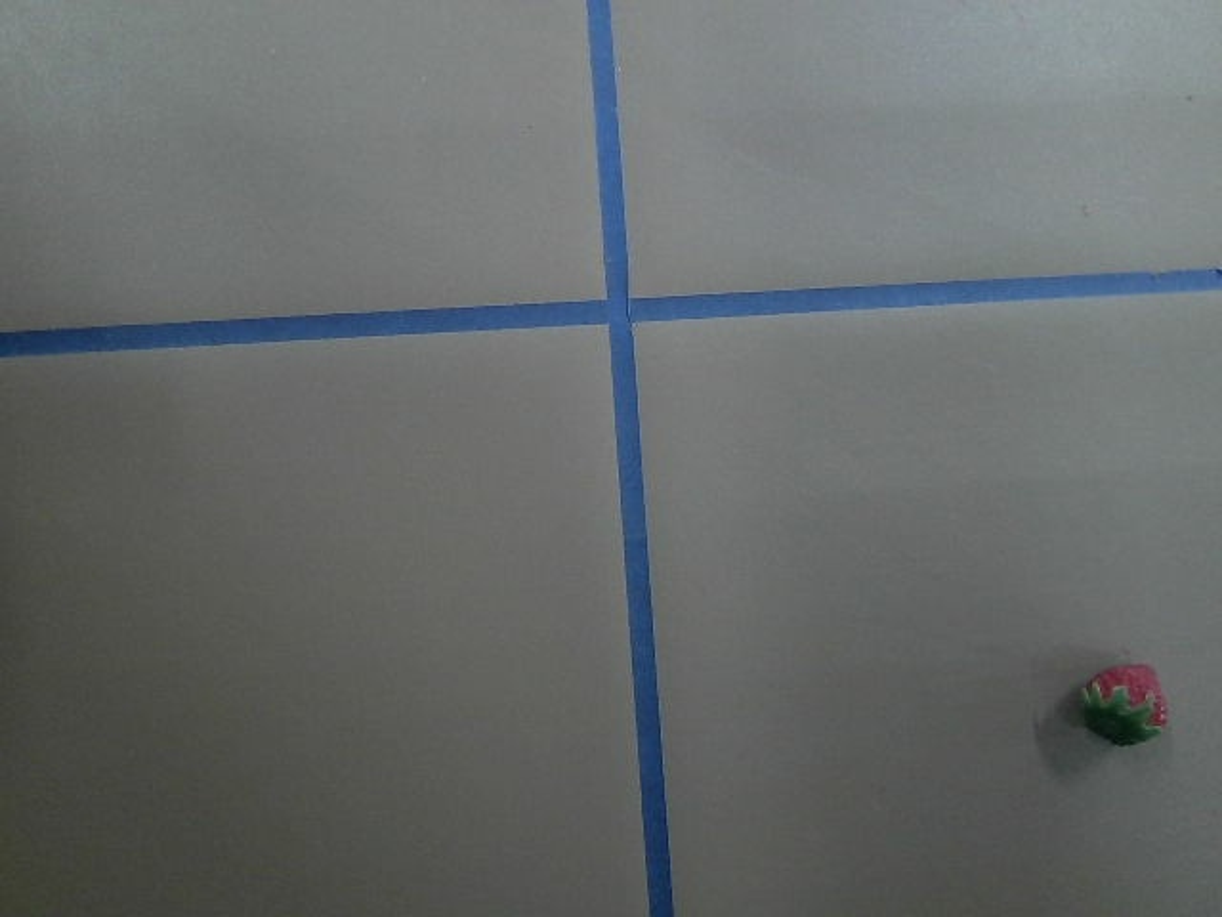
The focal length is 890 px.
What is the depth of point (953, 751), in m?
0.37
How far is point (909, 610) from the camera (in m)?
0.37
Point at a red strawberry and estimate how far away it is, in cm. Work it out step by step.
Position in the image: (1127, 702)
Endpoints: (1124, 665), (1124, 744)
Size in pixels = 744 - 665 = 79 px
True size: about 3.1 cm
Distance from the camera = focal length * true size / size in pixels = 890 * 3.1 / 79 = 34.9 cm
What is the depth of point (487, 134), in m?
0.36
